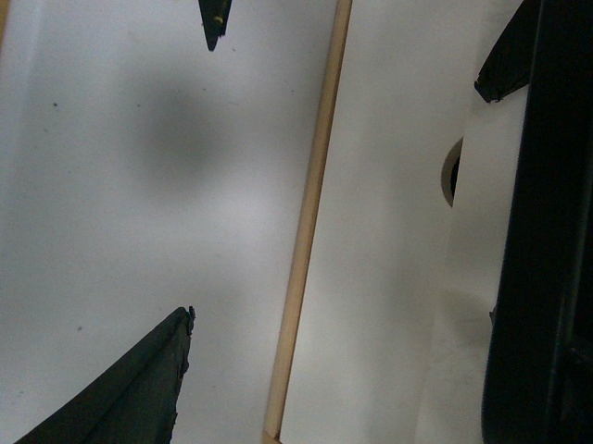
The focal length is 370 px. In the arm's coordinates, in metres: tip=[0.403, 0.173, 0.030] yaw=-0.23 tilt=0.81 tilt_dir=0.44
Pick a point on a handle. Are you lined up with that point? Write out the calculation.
Handle: pixel (537, 240)
Going straight down, the gripper lands at: (325, 309)
Error right in the picture ~ 0.004 m
Error up in the picture ~ 0.022 m
Picture right, in the arm's axes = (cos(yaw), sin(yaw)) = (cos(-0.23), sin(-0.23)) = (0.974, -0.228)
Picture up, in the arm's axes = (-sin(yaw), cos(yaw)) = (0.228, 0.974)
Move = error right * picture right + error up * picture up = 0.004 * (0.974, -0.228) + 0.022 * (0.228, 0.974) = (0.009, 0.021) m
Goal = tip + move = (0.403, 0.173) + (0.009, 0.021) = (0.412, 0.194) m
Distance to move = sqrt(0.009**2 + 0.021**2) = 0.023 m
Lined up (within 0.02 m)? 0.023 >= 0.02, so no
